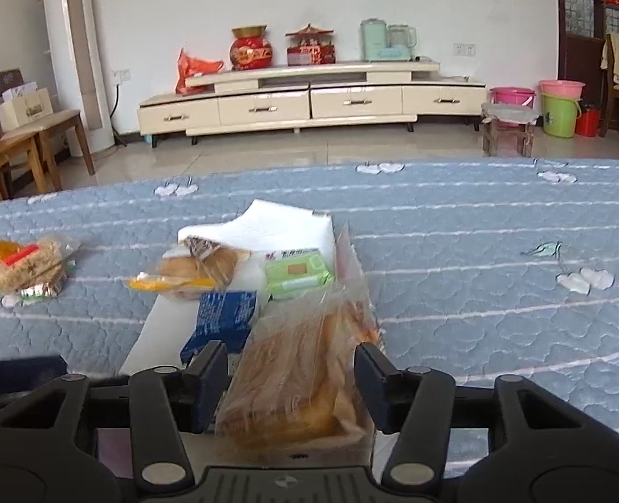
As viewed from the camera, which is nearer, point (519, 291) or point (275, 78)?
point (519, 291)

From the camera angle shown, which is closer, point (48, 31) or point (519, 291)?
point (519, 291)

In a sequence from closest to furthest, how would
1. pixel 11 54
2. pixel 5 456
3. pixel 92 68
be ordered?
pixel 5 456 < pixel 11 54 < pixel 92 68

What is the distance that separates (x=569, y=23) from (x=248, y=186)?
299.2cm

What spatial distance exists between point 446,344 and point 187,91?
2.718m

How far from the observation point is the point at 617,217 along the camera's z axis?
0.447 metres

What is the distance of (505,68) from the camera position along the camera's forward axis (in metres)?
2.499

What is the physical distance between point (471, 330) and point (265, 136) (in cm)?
253.4

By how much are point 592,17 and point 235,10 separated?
2548 mm

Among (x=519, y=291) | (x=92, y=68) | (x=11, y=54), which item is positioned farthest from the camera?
(x=92, y=68)

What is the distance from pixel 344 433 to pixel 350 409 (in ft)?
0.037

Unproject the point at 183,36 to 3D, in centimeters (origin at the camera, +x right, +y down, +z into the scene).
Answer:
(-82.0, -142.1, 246.6)

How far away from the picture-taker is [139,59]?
2535 mm

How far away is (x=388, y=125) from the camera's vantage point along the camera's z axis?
267.1cm

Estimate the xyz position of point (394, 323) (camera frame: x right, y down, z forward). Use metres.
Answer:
(0.066, 0.056, 0.328)

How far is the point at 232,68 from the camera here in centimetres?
256.9

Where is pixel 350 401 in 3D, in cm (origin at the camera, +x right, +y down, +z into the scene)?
(1.9, 6.8, 18.4)

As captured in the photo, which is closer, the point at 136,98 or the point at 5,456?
the point at 5,456

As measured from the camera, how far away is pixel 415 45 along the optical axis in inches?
97.30

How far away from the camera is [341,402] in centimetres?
18.4

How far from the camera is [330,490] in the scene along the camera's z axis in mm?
54

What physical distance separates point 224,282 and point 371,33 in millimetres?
2507

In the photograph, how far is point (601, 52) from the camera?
225.0cm
